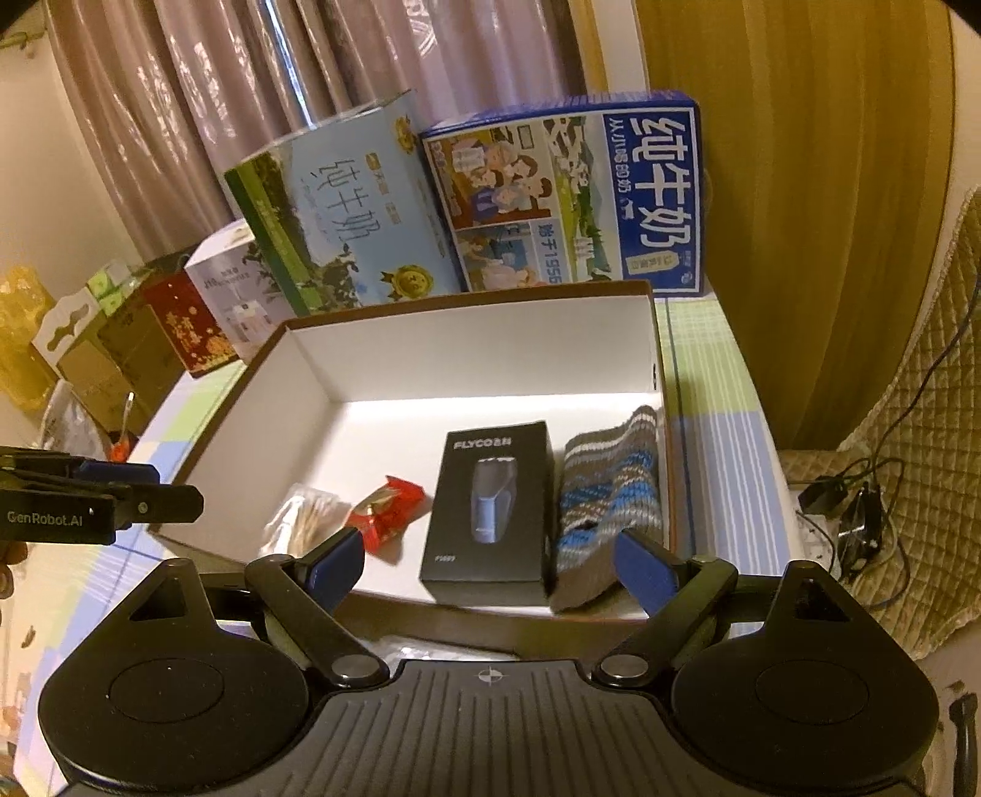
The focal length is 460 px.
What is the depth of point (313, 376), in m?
0.464
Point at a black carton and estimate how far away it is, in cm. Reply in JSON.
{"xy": [492, 524], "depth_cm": 29.4}
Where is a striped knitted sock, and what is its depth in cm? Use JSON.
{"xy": [590, 491], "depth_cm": 30.7}
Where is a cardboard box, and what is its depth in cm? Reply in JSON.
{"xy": [580, 189], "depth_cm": 41.6}
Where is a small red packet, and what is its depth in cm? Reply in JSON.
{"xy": [383, 515], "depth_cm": 34.8}
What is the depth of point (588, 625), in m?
0.167
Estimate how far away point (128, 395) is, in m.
1.002
